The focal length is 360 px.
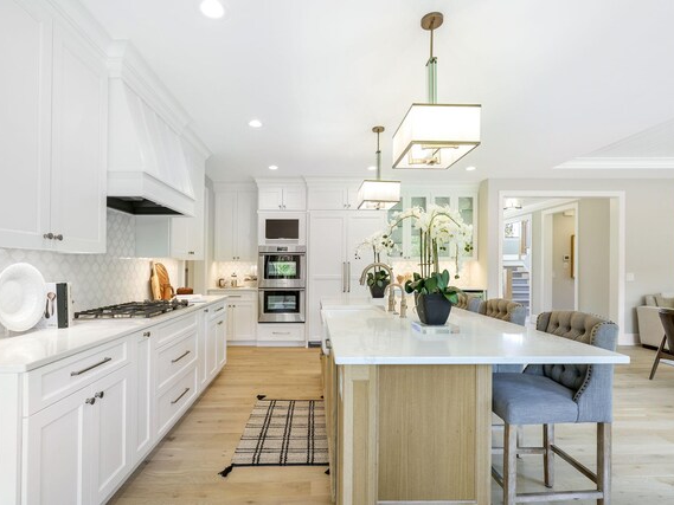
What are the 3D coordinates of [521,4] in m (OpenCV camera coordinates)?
(0.95, -1.28, 1.87)

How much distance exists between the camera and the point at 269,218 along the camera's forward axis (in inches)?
216

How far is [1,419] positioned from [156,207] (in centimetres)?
209

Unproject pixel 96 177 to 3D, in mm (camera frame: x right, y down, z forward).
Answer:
(-1482, -459, 2145)

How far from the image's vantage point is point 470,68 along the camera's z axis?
247cm

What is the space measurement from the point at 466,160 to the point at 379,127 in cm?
170

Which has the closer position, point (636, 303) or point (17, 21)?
point (17, 21)

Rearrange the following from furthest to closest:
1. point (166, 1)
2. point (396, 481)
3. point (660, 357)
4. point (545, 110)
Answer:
point (660, 357)
point (545, 110)
point (166, 1)
point (396, 481)

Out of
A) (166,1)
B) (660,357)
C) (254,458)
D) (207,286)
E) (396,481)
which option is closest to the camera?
(396,481)

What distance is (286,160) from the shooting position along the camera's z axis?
15.2 feet

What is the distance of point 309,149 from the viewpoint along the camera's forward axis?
4.19 meters

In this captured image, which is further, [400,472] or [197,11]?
[197,11]

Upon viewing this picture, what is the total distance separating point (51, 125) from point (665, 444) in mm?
4411

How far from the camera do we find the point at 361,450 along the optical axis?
4.69ft

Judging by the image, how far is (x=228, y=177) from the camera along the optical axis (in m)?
5.55

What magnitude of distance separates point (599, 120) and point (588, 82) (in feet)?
2.90

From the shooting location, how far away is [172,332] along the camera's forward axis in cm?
257

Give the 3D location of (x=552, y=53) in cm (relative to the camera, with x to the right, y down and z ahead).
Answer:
(136, -126, 231)

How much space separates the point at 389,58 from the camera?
234cm

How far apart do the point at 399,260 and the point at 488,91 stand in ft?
11.2

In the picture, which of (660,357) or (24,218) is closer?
(24,218)

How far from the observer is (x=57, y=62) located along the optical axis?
1.79 meters

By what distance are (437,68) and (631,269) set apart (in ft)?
17.2
